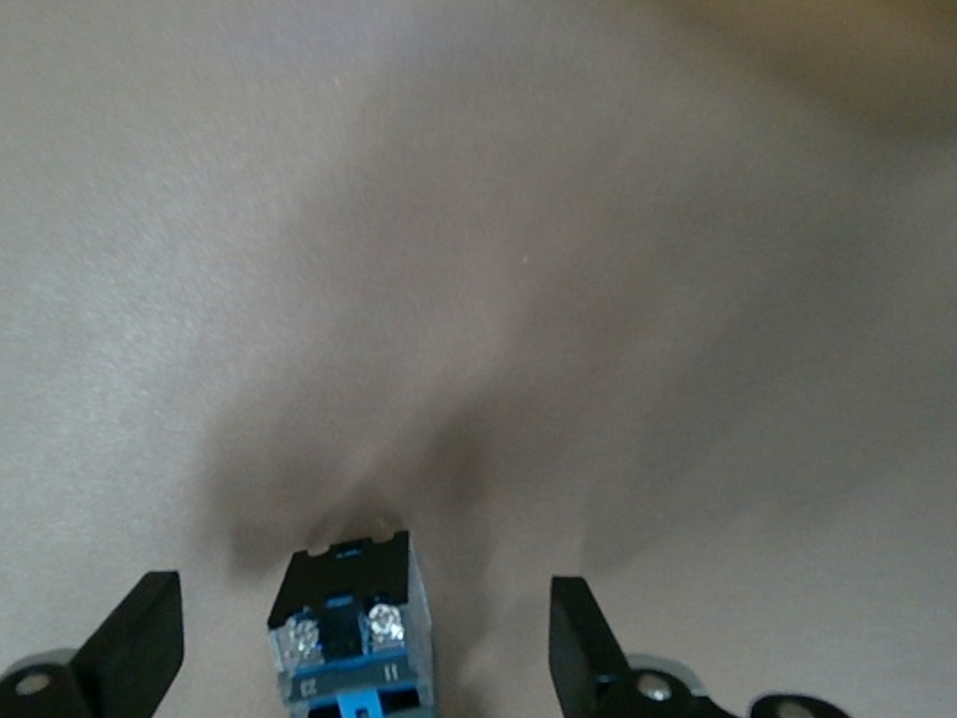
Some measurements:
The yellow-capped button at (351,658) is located 25 mm from the end effector's fingertips.
